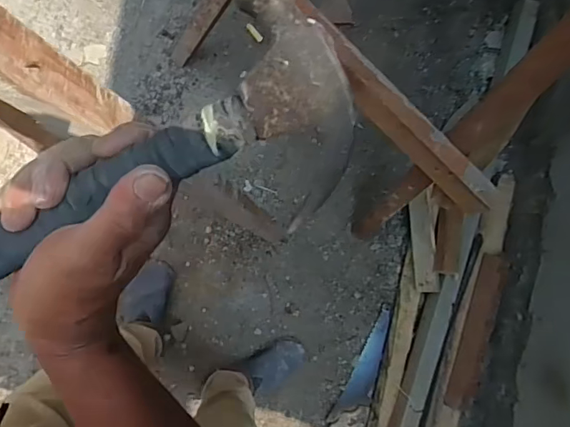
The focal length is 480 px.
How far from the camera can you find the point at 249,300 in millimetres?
1280

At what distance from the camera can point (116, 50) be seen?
1240mm

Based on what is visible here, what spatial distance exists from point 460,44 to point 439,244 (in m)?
0.638

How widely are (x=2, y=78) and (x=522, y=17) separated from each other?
63.78 inches

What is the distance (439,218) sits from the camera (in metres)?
1.313

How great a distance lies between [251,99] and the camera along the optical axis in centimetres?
22.7

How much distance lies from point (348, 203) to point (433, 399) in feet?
1.835

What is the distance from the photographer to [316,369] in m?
1.313

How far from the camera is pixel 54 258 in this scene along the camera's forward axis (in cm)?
23.7

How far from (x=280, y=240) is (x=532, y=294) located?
66.0 centimetres

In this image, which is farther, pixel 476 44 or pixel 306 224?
pixel 476 44

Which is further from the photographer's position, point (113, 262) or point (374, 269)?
point (374, 269)

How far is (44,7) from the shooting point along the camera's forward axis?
3.978ft

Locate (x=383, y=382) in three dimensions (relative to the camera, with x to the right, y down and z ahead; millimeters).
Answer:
(260, 453, 1313)

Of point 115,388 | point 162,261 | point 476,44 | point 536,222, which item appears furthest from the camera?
point 476,44

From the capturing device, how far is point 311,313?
130.1 cm

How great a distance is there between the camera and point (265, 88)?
22.5cm

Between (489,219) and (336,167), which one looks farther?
(489,219)

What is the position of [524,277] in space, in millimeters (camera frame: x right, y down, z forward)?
(634, 169, 1319)

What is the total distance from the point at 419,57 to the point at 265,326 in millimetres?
896

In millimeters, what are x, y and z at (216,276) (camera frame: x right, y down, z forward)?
(-183, 167, 1269)

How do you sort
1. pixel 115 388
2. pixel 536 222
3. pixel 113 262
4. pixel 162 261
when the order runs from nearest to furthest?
pixel 113 262
pixel 115 388
pixel 162 261
pixel 536 222

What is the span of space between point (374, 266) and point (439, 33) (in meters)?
0.725
